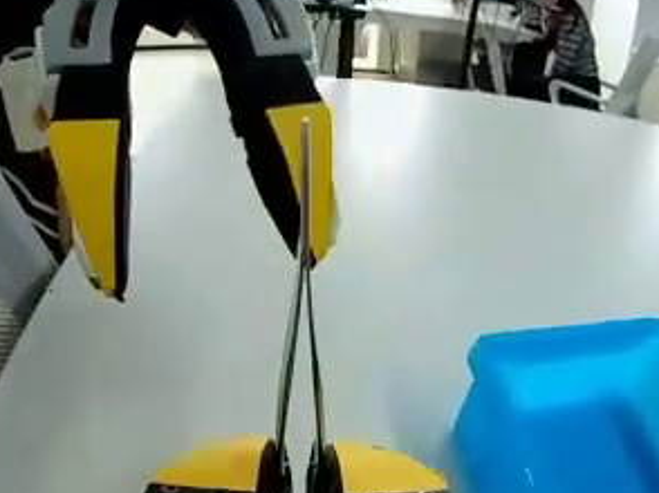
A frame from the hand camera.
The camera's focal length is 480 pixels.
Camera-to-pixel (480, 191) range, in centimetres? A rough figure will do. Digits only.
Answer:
41
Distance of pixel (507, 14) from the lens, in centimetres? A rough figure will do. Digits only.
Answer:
194
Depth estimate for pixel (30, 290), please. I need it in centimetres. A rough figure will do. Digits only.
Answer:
25
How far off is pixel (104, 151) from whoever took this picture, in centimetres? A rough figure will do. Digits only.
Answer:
11
